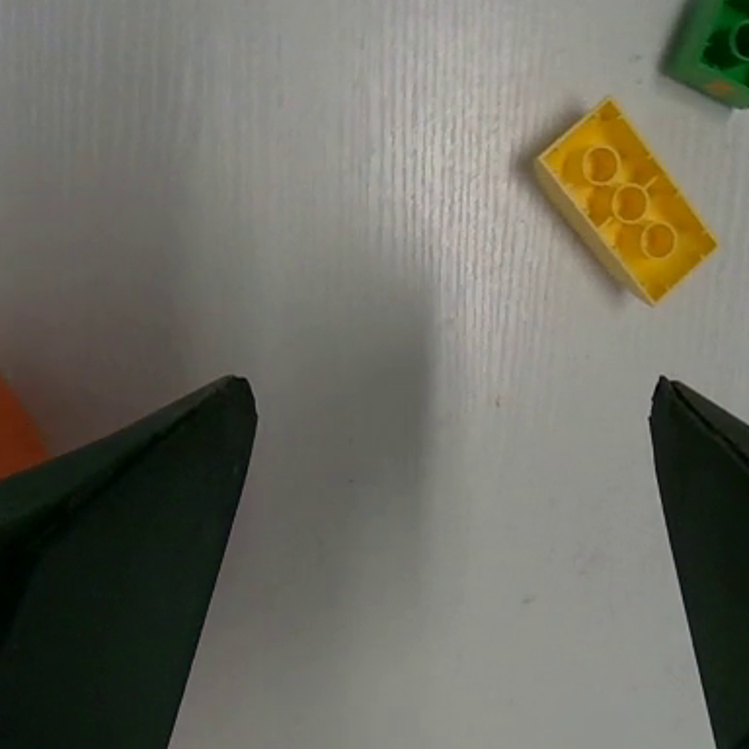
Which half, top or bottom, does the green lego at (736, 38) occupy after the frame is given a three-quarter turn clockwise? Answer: Top
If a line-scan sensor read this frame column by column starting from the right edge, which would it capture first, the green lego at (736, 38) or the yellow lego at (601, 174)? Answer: The green lego
